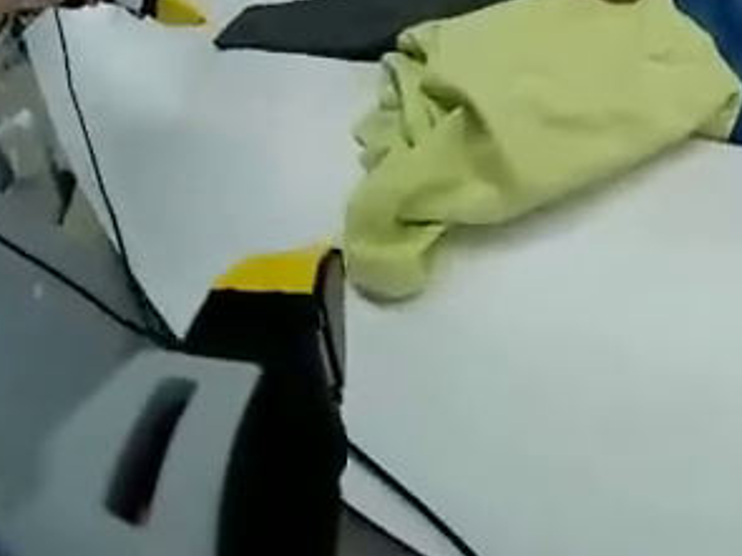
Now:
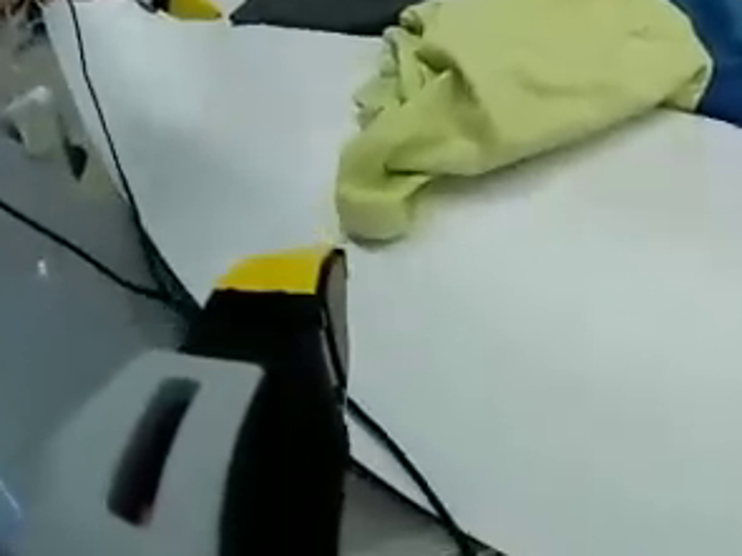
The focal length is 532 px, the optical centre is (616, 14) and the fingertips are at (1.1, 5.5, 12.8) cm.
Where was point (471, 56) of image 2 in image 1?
[480, 86]
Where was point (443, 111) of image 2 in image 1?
[457, 153]
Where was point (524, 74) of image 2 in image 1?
[539, 105]
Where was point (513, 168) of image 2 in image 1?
[536, 213]
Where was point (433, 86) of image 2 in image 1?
[444, 126]
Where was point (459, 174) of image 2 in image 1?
[477, 223]
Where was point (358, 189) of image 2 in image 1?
[370, 246]
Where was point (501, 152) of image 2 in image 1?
[522, 196]
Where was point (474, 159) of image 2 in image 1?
[493, 206]
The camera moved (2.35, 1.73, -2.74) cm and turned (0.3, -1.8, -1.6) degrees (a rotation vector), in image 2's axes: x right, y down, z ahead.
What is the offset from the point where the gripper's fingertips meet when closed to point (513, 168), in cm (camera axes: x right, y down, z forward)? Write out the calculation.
Match in image 1: (536, 213)
Lens distortion: small
Without the rotation = (536, 213) rotated by (-0.3, 1.8, 1.6) degrees = (547, 213)
Shift in y = 213 - 168 = 45 px
Pixels from centre = 213 - 14 = 199 px
Depth = (focal length · move down - pixels from centre · move ahead) / shift = (532 · 1.73 - 199 · (-2.74)) / 45 = (920.36 - (-545.26)) / 45 = 1465.62 / 45 = 32.6 cm
Right of the camera ≈ -6.5 cm
Down from the camera ≈ 9.9 cm
Offset = (right, down, depth) - fingertips = (-6.5, 9.9, 32.6) - (1.1, 5.5, 12.8) = (-7.6, 4.4, 19.8) cm
Between the fingers? no
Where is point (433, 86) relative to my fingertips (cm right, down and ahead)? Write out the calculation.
Match in image 1: (444, 126)
Lens distortion: small
Without the rotation = (444, 126) rotated by (-0.3, 1.8, 1.6) degrees = (459, 123)
Shift in y = 123 - 86 = 37 px
Pixels from centre = 123 - 14 = 109 px
Depth = (focal length · move down - pixels from centre · move ahead) / shift = (532 · 1.73 - 109 · (-2.74)) / 37 = (920.36 - (-298.66)) / 37 = 1219.02 / 37 = 32.9 cm
Right of the camera ≈ -11.9 cm
Down from the camera ≈ 4.7 cm
Offset = (right, down, depth) - fingertips = (-11.9, 4.7, 32.9) - (1.1, 5.5, 12.8) = (-13.0, -0.8, 20.1) cm
Between the fingers? no
